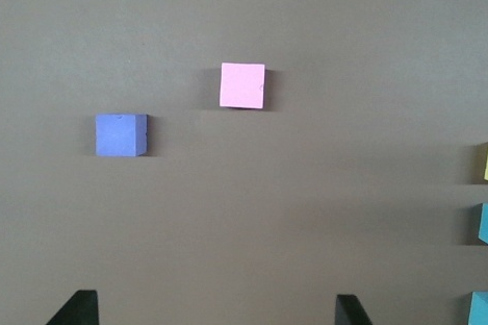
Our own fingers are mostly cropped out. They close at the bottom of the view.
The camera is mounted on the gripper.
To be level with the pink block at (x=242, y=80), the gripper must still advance 40.4 centimetres.
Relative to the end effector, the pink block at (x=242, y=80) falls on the right.
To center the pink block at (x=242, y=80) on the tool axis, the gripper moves 1.0 centimetres right and 14.0 centimetres up.
